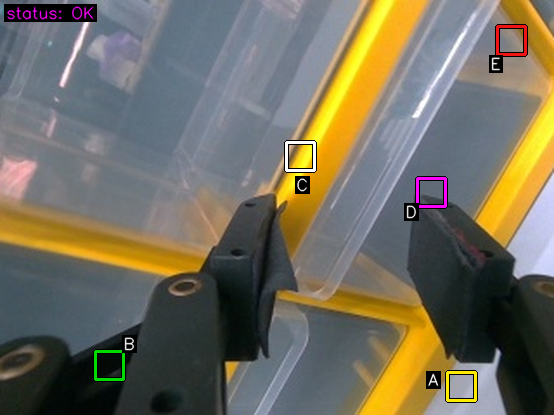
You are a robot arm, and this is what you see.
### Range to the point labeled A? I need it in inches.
6.5 inches

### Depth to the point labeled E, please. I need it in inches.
5.0 inches

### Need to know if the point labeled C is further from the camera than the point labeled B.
yep

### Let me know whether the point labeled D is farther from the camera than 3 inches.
yep

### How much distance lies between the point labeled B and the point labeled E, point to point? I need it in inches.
6.1 inches

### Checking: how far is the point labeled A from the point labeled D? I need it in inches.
3.7 inches

